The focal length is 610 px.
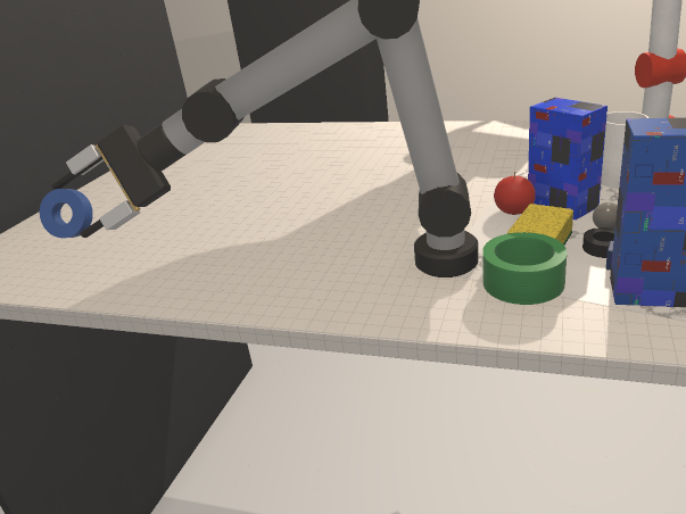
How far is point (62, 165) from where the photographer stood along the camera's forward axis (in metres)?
1.28

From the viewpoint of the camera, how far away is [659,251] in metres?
0.68

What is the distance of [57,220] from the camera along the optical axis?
0.90 m

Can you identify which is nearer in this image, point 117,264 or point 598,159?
point 598,159

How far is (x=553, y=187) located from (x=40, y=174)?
0.97 meters

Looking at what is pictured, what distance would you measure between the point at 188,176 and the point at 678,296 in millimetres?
978

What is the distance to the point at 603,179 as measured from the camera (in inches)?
40.34

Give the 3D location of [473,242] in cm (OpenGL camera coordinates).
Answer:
(18.2, 2.0, -83.2)

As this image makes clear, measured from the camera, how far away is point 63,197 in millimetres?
888

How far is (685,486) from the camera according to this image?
4.785ft

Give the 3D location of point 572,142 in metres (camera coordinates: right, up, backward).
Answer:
(0.341, 0.170, -0.879)

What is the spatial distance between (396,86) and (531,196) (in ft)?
1.09

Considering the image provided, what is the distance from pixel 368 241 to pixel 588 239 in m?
0.33

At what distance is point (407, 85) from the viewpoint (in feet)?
2.37

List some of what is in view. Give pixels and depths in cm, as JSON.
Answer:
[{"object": "ball", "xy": [605, 215], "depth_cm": 86.2}, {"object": "box", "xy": [567, 154], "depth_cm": 89.5}]

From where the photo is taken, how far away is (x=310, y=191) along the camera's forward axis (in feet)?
3.81
